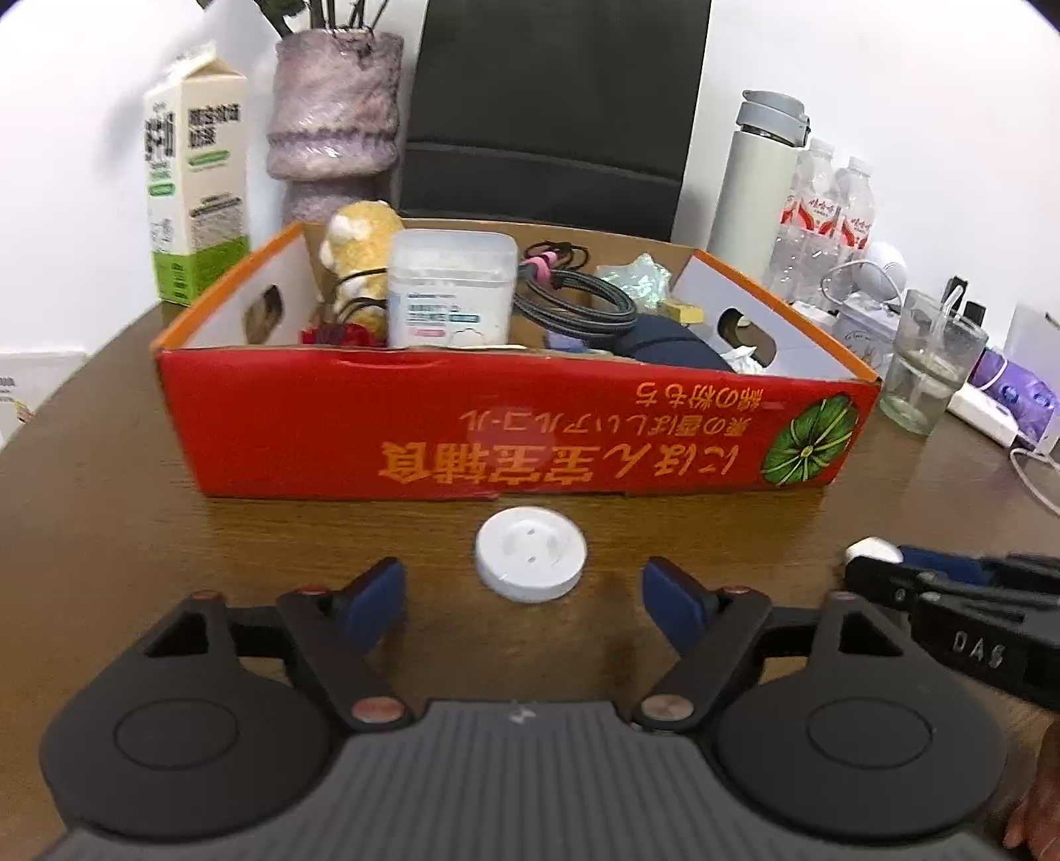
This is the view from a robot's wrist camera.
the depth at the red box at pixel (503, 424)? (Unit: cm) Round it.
I'd say 18 cm.
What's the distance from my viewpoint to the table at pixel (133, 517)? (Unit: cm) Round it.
About 16 cm.
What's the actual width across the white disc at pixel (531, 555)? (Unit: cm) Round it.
Looks like 4 cm.
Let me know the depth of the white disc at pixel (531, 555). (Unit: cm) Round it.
Its depth is about 17 cm.
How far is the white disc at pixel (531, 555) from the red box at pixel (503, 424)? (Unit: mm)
roughly 48 mm
